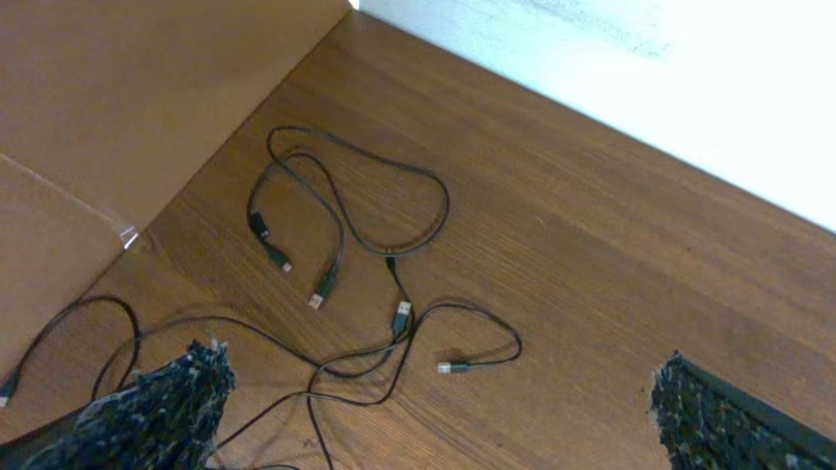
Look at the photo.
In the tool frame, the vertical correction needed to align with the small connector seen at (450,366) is 10.3 inches down.
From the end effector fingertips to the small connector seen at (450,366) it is 14.8 inches.
